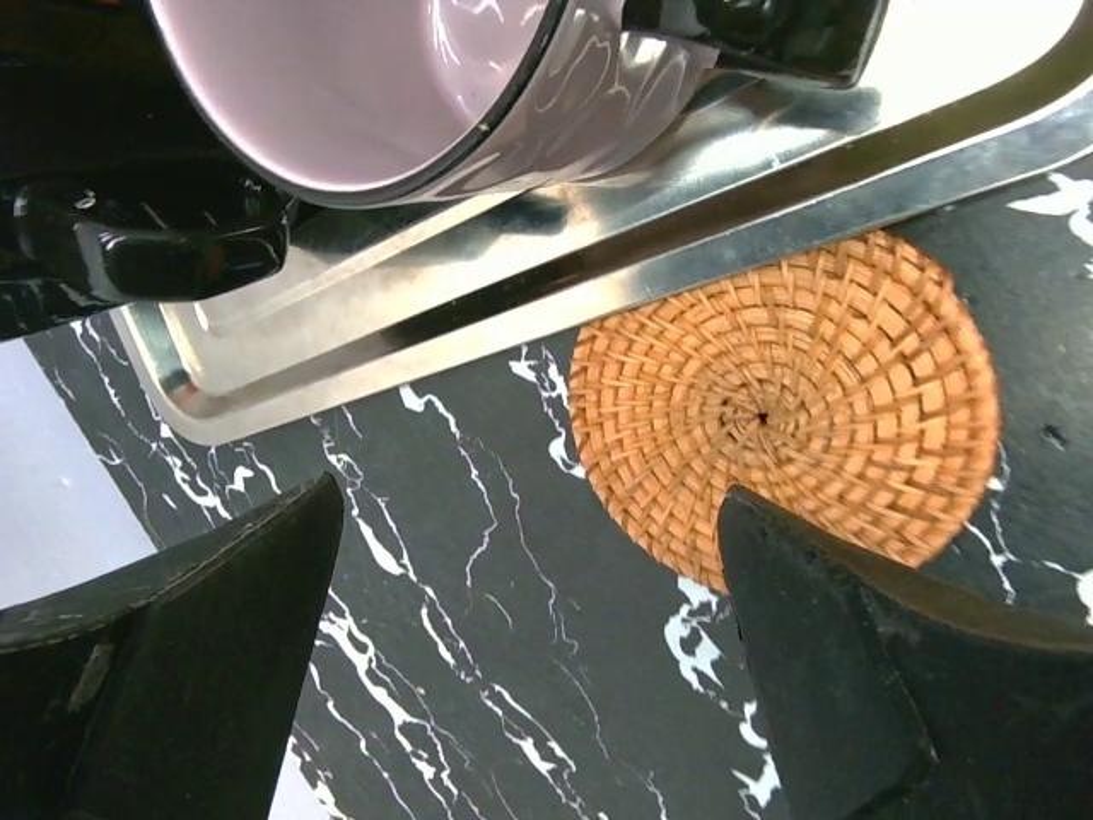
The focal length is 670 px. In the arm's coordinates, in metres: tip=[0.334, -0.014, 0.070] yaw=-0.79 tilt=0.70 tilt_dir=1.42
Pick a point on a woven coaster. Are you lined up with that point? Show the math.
Woven coaster: at (822, 380)
Going straight down, the gripper lands at: (610, 427)
Error right in the picture ≈ 0.054 m
Error up in the picture ≈ 0.021 m
Picture right, in the arm's axes = (cos(yaw), sin(yaw)) = (cos(-0.79), sin(-0.79)) = (0.704, -0.710)
Picture up, in the arm's axes = (-sin(yaw), cos(yaw)) = (0.710, 0.704)
Move = error right * picture right + error up * picture up = 0.054 * (0.704, -0.710) + 0.021 * (0.710, 0.704) = (0.053, -0.024) m
New position = tip + move = (0.334, -0.014) + (0.053, -0.024) = (0.387, -0.038) m
Distance to move = sqrt(0.053^2 + (-0.024)^2) = 0.058 m
Lined up (within 0.02 m)? 0.058 >= 0.02, so no
